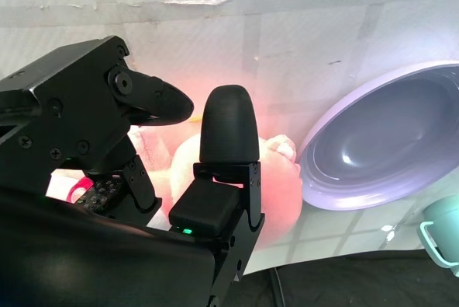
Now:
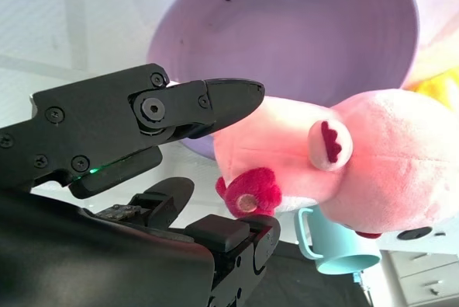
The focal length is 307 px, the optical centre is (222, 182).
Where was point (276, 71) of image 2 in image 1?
[388, 134]
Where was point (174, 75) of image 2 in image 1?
[314, 163]
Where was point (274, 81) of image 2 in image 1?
[386, 141]
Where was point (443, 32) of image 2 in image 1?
out of view
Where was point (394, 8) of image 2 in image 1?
out of view
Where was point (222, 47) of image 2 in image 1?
[345, 134]
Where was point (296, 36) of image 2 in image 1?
[402, 109]
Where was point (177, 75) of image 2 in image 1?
[316, 162]
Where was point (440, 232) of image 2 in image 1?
out of view
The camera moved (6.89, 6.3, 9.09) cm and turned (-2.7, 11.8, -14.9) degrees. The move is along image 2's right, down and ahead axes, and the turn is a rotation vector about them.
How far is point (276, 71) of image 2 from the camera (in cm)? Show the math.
Match in image 1: (388, 134)
Lens distortion: small
Without the rotation = (388, 134) rotated by (2.7, -11.8, 14.9) degrees = (322, 157)
Disparity in y = 157 - 71 = 86 px
Pixels from centre = 157 - 182 = -25 px
Depth = (focal length * move down - pixels from centre * move ahead) / disparity = (307 * 6.3 - (-25) * 9.09) / 86 = (1934.1 - (-227.25)) / 86 = 2161.35 / 86 = 25.1 cm
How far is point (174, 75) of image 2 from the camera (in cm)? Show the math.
Match in image 1: (314, 163)
Lens distortion: small
Without the rotation = (314, 163) rotated by (2.7, -11.8, 14.9) degrees = (253, 165)
Disparity in y = 165 - 75 = 90 px
Pixels from centre = 165 - 182 = -17 px
Depth = (focal length * move down - pixels from centre * move ahead) / disparity = (307 * 6.3 - (-17) * 9.09) / 90 = (1934.1 - (-154.53)) / 90 = 2088.63 / 90 = 23.2 cm
